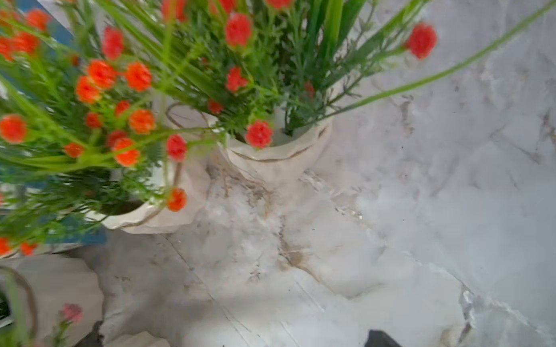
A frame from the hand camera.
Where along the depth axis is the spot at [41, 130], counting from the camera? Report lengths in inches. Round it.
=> Looks like 4 in.
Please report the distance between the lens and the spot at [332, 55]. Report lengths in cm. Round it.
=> Depth: 14 cm.
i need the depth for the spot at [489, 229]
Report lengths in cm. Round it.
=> It's 24 cm away.
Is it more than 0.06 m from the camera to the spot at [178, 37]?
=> yep
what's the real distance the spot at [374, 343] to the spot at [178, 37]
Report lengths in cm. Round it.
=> I get 12 cm.
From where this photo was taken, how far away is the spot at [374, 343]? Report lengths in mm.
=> About 94 mm from the camera.
